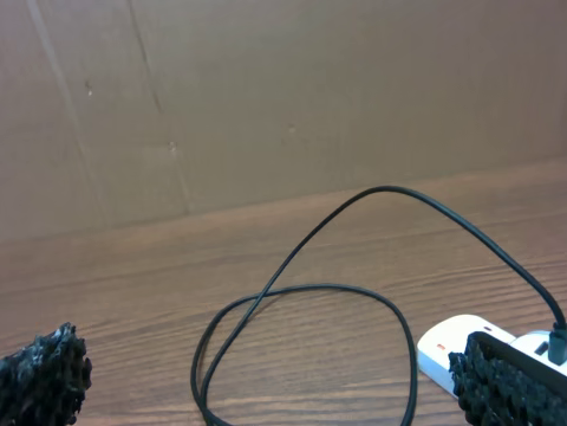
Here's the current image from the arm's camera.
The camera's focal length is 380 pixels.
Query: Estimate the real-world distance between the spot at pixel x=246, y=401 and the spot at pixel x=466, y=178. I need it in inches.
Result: 18.9 inches
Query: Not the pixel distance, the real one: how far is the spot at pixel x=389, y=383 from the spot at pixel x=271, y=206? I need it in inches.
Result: 14.6 inches
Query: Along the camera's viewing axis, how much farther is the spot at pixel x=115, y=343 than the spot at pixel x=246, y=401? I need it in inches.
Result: 3.4 inches
